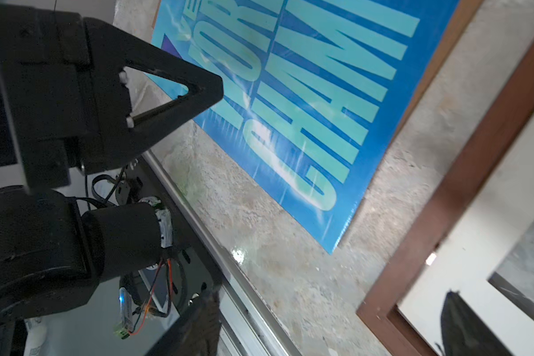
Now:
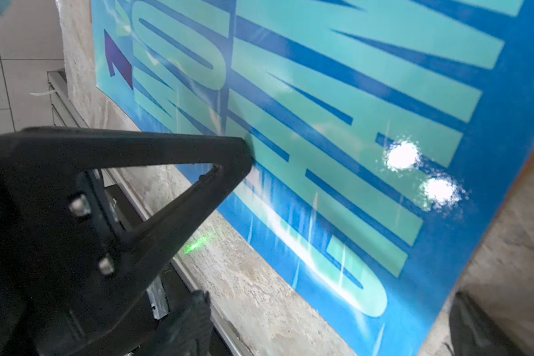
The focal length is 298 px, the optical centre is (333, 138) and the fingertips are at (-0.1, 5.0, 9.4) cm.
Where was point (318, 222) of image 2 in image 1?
[303, 158]
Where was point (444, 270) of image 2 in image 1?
[366, 174]
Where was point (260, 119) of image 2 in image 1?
[278, 99]
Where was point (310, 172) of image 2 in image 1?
[303, 129]
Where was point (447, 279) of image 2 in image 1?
[366, 178]
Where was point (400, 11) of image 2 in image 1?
[358, 52]
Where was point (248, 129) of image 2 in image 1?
[269, 105]
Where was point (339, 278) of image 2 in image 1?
[310, 191]
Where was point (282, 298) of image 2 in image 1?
[271, 216]
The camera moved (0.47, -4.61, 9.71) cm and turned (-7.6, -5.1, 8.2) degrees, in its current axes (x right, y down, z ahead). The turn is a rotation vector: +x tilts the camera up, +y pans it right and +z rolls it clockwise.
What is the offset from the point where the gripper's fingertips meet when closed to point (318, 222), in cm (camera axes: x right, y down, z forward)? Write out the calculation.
Match in image 1: (303, 158)
Lens distortion: small
Without the rotation = (303, 158) rotated by (7.6, 5.1, -8.2) degrees = (330, 121)
Disparity in y = 121 − 222 = -101 px
Pixels from centre = 121 − 138 = -17 px
Depth = (focal length × move down − pixels from centre × move ahead) / disparity = (298 × (-4.61) − (-17) × 9.71) / (-101) = (-1373.78 − (-165.07)) / (-101) = -1208.71 / (-101) = 12.0 cm
Right of the camera ≈ -0.6 cm
Down from the camera ≈ 3.1 cm
From the fingertips = (right, down, depth) − fingertips = (-0.6, 3.1, 12.0) − (-0.1, 5.0, 9.4) = (-0.5, -1.9, 2.6) cm
Is that point where the fingertips would close? no
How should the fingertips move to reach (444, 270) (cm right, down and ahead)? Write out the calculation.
Match in image 1: (366, 174)
Lens distortion: small
Without the rotation = (366, 174) rotated by (7.6, 5.1, -8.2) degrees = (395, 128)
Disparity in y = 128 − 270 = -142 px
Pixels from centre = 128 − 138 = -10 px
Depth = (focal length × move down − pixels from centre × move ahead) / disparity = (298 × (-4.61) − (-10) × 9.71) / (-142) = (-1373.78 − (-97.1)) / (-142) = -1276.68 / (-142) = 9.0 cm
Right of the camera ≈ 3.3 cm
Down from the camera ≈ 3.7 cm
From the fingertips = (right, down, depth) − fingertips = (3.3, 3.7, 9.0) − (-0.1, 5.0, 9.4) = (3.4, -1.3, -0.4) cm
Is that point where the fingertips would close? maybe
